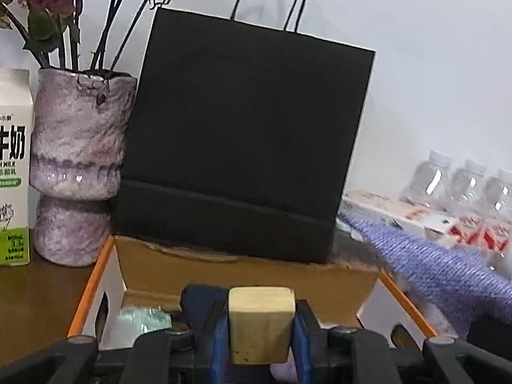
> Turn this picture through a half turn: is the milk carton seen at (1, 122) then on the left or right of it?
right
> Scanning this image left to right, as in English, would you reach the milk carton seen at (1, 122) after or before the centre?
before
